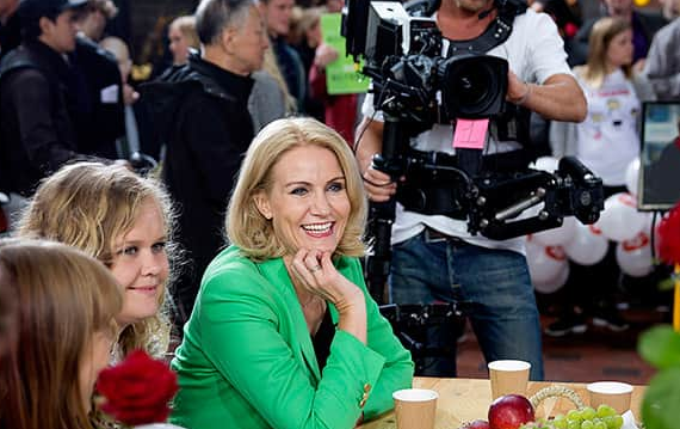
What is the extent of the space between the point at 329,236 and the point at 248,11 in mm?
1948

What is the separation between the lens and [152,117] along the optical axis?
14.3 feet

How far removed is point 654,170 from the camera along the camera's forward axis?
14.6 feet

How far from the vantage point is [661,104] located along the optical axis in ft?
14.6

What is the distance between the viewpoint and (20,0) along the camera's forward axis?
4.87 meters

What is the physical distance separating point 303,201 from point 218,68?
1.86 meters

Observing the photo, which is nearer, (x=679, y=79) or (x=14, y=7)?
(x=14, y=7)

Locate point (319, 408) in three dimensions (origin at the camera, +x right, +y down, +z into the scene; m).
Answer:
(-0.04, 0.38, 2.18)

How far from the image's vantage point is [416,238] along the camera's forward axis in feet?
10.6

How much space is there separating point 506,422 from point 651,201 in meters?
2.60

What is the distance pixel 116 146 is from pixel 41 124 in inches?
79.8

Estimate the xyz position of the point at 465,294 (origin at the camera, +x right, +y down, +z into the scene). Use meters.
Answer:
(0.36, 0.23, 3.17)

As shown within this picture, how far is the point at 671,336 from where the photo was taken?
1.02 m

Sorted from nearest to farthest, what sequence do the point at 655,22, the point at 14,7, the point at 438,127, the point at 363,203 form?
1. the point at 363,203
2. the point at 438,127
3. the point at 14,7
4. the point at 655,22

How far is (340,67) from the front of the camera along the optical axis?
5.85m

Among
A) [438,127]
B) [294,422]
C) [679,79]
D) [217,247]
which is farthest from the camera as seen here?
[679,79]

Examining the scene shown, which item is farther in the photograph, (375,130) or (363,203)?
(375,130)

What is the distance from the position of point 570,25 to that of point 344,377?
543 centimetres

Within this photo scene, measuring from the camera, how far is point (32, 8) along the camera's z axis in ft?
15.5

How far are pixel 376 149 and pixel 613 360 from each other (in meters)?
3.14

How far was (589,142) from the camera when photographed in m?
6.09

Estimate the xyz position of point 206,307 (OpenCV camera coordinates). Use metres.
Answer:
(-0.28, 0.20, 2.34)

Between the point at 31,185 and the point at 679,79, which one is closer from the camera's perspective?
the point at 31,185
